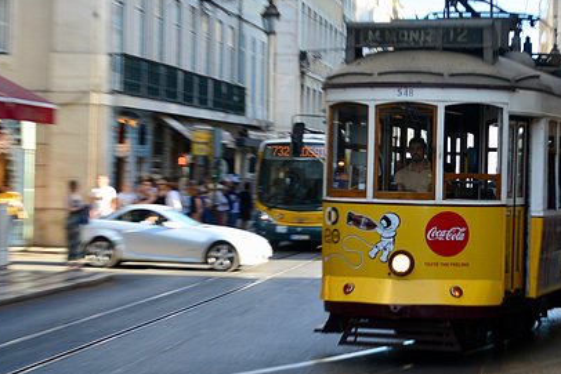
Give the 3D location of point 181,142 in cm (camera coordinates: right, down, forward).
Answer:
(-331, -148, 3646)

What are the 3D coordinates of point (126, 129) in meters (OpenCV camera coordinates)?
(-4.30, -1.62, 30.41)

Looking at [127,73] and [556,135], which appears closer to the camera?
[556,135]

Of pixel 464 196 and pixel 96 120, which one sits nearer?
pixel 464 196

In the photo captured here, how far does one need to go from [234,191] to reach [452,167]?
869 inches

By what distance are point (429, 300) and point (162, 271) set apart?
12.1 metres

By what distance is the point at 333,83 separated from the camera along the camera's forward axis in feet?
34.3

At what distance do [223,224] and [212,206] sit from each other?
96 cm

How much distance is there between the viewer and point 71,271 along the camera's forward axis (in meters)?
20.3

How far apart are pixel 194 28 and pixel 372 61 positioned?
89.4 feet

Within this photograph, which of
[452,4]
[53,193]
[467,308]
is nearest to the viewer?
[467,308]

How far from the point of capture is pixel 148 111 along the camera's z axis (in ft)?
104

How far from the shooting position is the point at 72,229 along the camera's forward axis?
20.6 m

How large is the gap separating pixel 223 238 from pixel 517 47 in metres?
10.1

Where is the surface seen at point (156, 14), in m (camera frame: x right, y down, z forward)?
(-3.80, -5.31, 33.46)

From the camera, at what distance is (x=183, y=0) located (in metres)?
36.0

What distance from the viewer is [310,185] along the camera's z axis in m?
28.4

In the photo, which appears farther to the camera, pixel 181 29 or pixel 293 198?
pixel 181 29

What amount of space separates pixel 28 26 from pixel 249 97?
58.2 feet

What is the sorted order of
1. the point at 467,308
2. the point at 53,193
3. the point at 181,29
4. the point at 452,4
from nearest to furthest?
the point at 467,308 < the point at 452,4 < the point at 53,193 < the point at 181,29

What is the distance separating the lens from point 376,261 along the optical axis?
10.1m

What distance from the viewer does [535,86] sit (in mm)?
10533

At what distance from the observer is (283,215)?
93.0 ft
